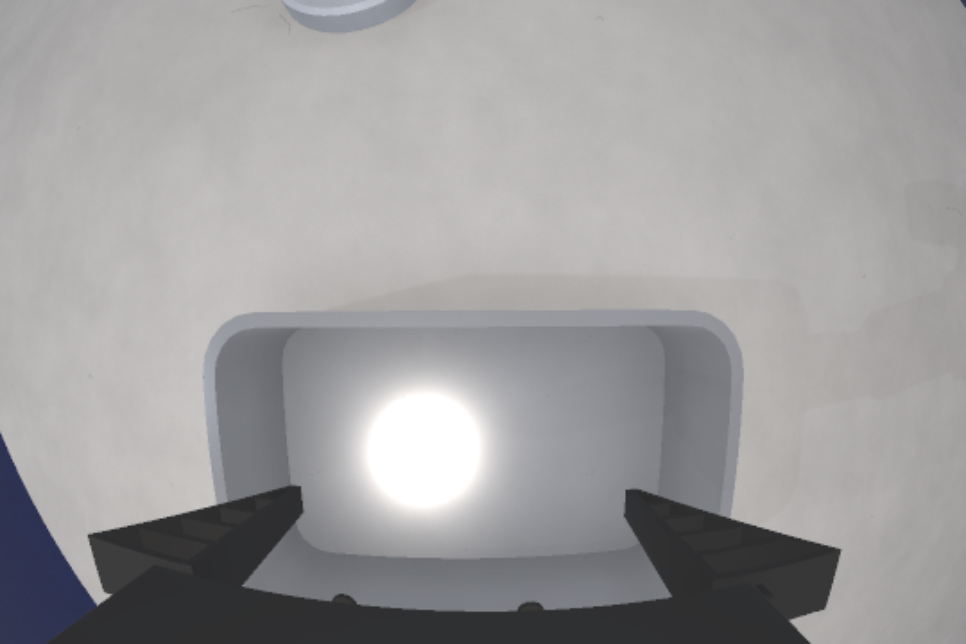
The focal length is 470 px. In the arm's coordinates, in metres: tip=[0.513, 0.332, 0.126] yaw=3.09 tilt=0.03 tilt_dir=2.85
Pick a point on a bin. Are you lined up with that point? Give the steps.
Bin: pixel (472, 447)
Going straight down, the gripper lands at: (464, 452)
Error right in the image: about 0.004 m
Error up in the image: about 0.003 m
Image right, in the arm's axes = (cos(yaw), sin(yaw)) = (cos(3.09), sin(3.09)) = (-0.999, 0.052)
Image up, in the arm's axes = (-sin(yaw), cos(yaw)) = (-0.052, -0.999)
Move = error right * image right + error up * image up = 0.004 * (-0.999, 0.052) + 0.003 * (-0.052, -0.999) = (-0.004, -0.003) m
Goal = tip + move = (0.513, 0.332) + (-0.004, -0.003) = (0.509, 0.329) m
Length of the move = sqrt((-0.004)^2 + (-0.003)^2) = 0.005 m
Lined up (within 0.02 m)? 0.005 < 0.02, so yes
